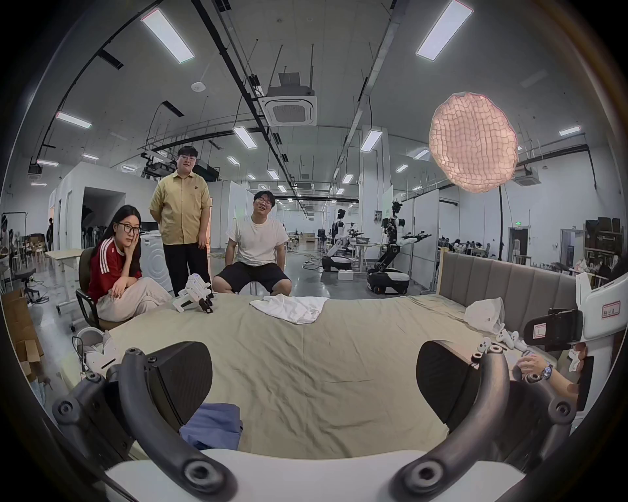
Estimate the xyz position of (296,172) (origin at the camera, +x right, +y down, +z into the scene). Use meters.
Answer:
(-0.806, -3.567, 7.860)

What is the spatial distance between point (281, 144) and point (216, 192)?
3280 mm

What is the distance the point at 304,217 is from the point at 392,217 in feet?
16.965

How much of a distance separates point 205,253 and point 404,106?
613.0 cm

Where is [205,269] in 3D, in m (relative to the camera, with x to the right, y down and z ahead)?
(-1.055, 0.175, 1.593)

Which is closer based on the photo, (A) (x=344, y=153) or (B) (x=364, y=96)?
(B) (x=364, y=96)

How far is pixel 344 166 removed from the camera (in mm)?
7015

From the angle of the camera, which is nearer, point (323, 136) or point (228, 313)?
point (228, 313)

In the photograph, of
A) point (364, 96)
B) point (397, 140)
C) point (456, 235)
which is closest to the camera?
point (364, 96)

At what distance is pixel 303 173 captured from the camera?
308.75 inches

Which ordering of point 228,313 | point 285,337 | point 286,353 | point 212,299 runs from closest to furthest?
point 286,353 < point 285,337 < point 228,313 < point 212,299

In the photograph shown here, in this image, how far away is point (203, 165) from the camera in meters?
5.534

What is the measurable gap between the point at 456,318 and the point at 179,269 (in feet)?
7.205

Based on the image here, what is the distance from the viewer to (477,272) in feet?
2.877

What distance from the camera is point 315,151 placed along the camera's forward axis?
6935 millimetres

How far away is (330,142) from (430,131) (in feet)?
20.123

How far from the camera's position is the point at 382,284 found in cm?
278.2

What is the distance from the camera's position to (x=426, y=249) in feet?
9.815

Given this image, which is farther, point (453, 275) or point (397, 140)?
point (397, 140)

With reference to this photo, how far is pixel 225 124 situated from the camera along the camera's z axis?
173.70 inches

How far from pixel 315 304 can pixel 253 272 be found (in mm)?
810

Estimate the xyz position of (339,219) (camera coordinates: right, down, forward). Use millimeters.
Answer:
(608, -799, 4510)

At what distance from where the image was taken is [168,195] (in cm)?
128.8
